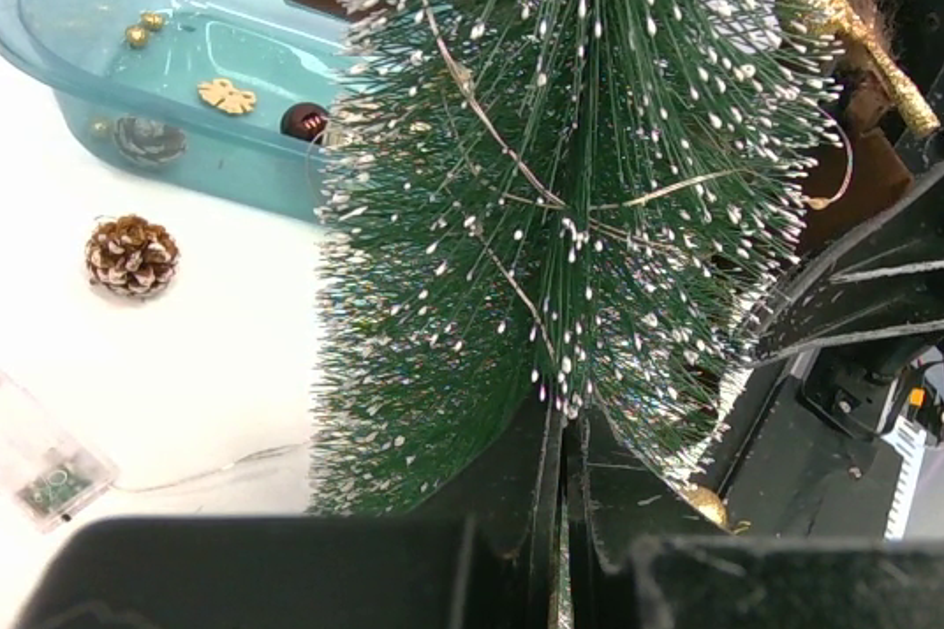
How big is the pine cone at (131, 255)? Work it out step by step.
True size: about 4.3 cm
Edge pixels: (116, 293), (146, 220)
Size in pixels = sqrt((146 - 116)^2 + (293 - 220)^2) = 79 px
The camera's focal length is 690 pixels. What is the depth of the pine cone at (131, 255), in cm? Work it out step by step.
Depth = focal length * true size / size in pixels = 690 * 4.3 / 79 = 37.6 cm
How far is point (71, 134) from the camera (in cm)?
41.9
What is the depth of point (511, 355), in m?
0.138
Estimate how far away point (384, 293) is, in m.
0.138
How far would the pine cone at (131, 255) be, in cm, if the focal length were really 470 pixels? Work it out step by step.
Depth = focal length * true size / size in pixels = 470 * 4.3 / 79 = 25.6 cm
